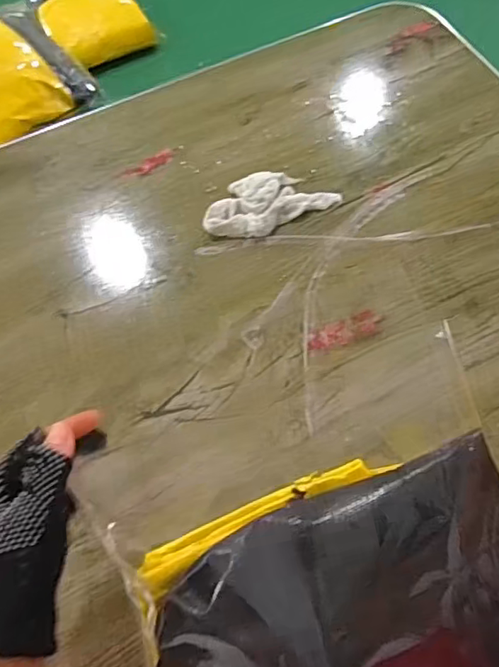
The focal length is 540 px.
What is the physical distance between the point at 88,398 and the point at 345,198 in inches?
12.60

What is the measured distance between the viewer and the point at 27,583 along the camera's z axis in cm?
28.6

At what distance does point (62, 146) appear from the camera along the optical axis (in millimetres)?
604

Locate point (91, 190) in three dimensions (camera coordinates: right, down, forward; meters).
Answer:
(-0.170, -0.155, 0.581)

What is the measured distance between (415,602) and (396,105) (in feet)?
1.662

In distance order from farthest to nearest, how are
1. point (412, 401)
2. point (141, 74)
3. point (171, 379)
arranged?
point (141, 74), point (171, 379), point (412, 401)

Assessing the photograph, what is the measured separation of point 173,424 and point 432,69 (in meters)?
0.507

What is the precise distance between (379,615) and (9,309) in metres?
0.416

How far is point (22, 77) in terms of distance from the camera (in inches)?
42.21

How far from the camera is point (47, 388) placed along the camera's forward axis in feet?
1.623

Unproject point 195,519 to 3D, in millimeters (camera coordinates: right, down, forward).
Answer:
(-40, 140, 423)

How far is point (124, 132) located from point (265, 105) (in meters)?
0.165

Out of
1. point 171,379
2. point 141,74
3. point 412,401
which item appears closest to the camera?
point 412,401

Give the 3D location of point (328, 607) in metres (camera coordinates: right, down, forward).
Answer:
(0.044, 0.153, 0.315)

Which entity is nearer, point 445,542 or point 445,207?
point 445,542

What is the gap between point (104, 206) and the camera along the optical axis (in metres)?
0.571

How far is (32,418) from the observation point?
482 millimetres

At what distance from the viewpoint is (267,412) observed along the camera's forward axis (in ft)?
1.557

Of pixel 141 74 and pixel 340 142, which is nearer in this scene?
pixel 340 142

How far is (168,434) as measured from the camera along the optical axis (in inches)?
18.57

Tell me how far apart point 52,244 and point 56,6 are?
1.072m

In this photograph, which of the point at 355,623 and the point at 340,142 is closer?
the point at 355,623

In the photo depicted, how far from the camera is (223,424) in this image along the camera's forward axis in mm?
473
